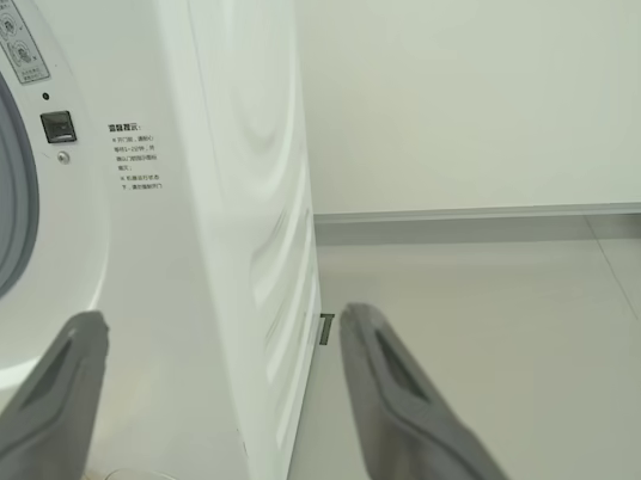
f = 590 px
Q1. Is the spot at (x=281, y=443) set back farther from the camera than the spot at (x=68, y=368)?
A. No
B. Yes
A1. B

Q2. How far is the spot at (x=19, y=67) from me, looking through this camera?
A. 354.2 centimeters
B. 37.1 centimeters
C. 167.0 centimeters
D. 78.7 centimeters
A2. B

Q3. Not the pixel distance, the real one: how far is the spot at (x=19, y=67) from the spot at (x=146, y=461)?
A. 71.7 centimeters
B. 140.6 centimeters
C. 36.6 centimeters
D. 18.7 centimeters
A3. C

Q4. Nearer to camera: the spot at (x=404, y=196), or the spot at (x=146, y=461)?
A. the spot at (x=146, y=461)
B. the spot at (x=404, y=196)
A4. A

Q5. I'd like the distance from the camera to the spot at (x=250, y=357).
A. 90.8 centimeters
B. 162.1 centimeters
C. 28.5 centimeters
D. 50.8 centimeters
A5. D

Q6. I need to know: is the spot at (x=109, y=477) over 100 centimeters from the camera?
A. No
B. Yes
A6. A

